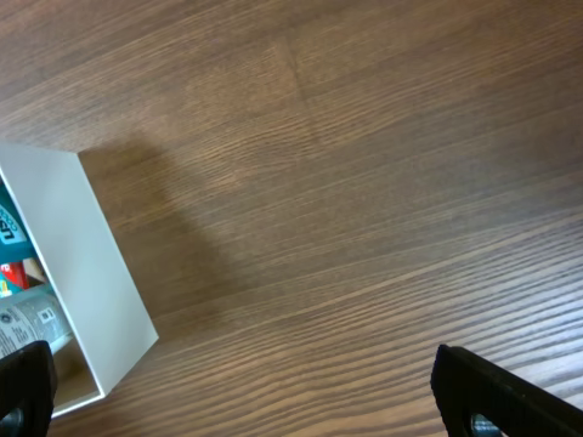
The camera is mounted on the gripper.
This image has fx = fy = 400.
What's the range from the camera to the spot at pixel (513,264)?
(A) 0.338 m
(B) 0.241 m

(A)

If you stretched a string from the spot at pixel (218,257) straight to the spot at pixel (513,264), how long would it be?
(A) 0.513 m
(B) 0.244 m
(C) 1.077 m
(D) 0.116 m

(B)

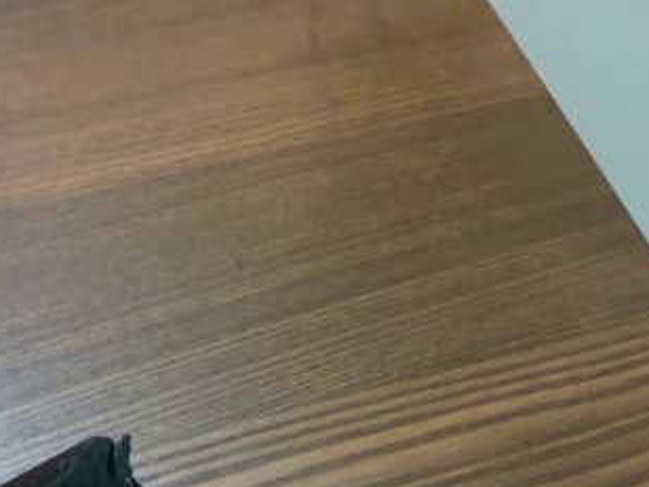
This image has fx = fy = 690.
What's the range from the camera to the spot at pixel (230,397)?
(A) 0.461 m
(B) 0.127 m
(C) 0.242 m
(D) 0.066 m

(C)

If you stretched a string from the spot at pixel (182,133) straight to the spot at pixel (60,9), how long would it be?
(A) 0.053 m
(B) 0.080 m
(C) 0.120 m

(C)

